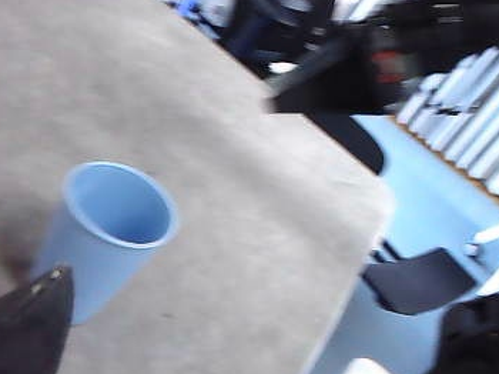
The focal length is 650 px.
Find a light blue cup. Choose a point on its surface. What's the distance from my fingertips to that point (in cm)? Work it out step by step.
Where the fingertips would meet: pixel (296, 309), depth ~ 12.3 cm
Light blue cup: pixel (114, 217), depth ~ 50.5 cm
Ahead = object depth - fingertip depth = 50.5 - 12.3 = 38.2 cm
Right of the fingertips ~ -13.9 cm
Down from the fingertips ~ 2.0 cm
Distance = sqrt(ahead**2 + right**2 + down**2) = sqrt(38.2**2 + (-13.9)**2 + 2.0**2) = 40.7 cm
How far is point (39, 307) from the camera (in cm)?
11.4
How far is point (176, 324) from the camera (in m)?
0.551
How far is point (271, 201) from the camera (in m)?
0.776
